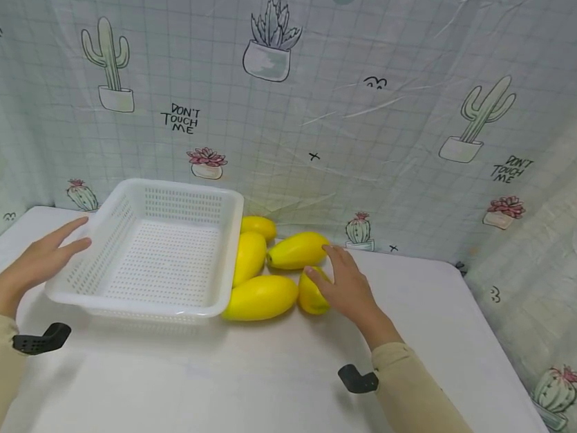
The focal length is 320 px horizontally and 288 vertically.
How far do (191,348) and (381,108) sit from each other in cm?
54.5

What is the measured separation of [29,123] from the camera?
57.7cm

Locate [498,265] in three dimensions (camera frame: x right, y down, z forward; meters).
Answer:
(0.433, 0.112, 0.718)

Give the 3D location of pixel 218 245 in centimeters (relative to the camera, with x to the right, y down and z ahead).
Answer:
(-15.4, 7.2, 70.3)

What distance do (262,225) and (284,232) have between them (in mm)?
81

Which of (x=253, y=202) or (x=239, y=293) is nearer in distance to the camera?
(x=239, y=293)

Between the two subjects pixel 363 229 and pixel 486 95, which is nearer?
pixel 486 95

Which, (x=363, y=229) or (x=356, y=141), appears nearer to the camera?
(x=356, y=141)

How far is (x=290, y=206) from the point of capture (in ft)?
2.378

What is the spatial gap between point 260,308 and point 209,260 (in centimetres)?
16.9

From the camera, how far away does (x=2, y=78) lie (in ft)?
1.735

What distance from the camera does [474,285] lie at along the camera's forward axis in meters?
0.757

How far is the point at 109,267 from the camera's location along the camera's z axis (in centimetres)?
58.3

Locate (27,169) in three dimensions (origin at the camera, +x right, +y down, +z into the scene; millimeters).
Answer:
(-563, -114, 653)

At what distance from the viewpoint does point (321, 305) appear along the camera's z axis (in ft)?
1.946

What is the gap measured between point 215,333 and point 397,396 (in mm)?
287

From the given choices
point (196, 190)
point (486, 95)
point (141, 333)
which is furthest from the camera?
point (196, 190)

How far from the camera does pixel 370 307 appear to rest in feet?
1.572

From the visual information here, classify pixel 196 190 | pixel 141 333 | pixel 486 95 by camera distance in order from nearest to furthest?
pixel 141 333 → pixel 486 95 → pixel 196 190

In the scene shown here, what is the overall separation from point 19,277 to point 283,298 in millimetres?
394

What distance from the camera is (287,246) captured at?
657mm

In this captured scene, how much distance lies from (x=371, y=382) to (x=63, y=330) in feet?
1.325

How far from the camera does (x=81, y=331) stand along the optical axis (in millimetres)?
484
